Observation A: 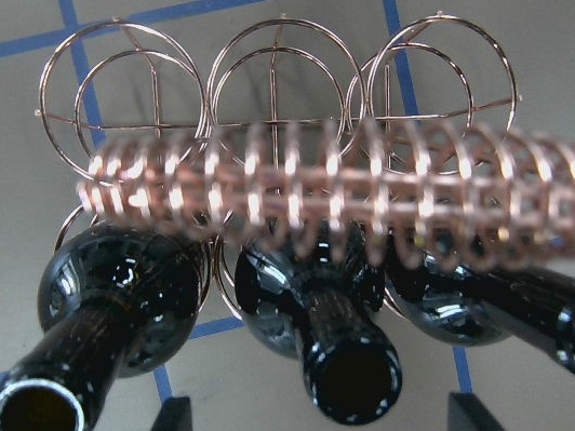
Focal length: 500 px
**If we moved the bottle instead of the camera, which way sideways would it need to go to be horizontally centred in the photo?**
right

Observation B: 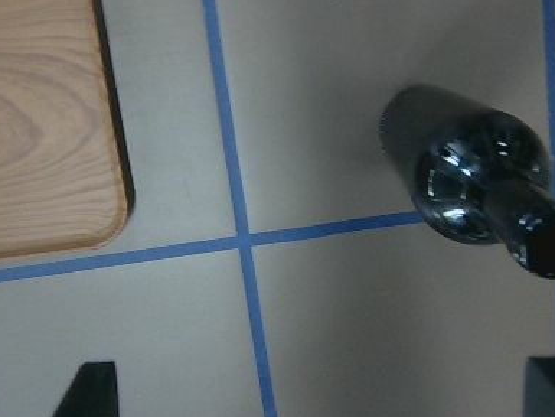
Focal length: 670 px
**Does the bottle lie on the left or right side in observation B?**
right

